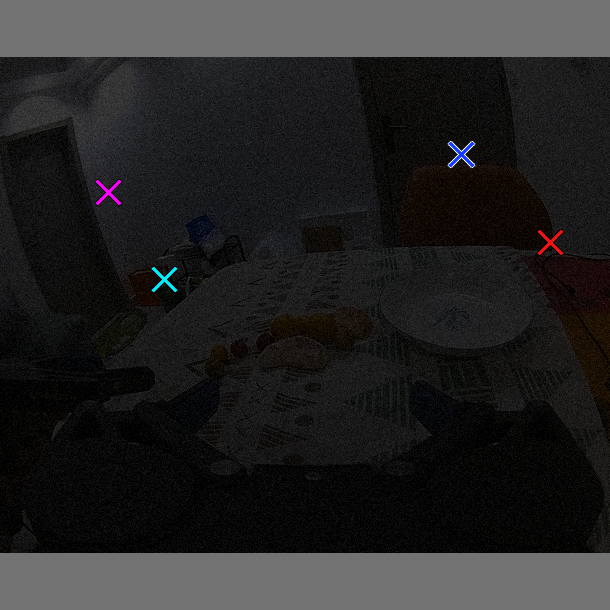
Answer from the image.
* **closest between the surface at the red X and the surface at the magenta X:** the surface at the red X
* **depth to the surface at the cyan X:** 2.327 m
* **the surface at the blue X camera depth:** 1.391 m
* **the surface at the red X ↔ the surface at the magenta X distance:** 3.115 m
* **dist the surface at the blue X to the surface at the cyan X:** 2.374 m
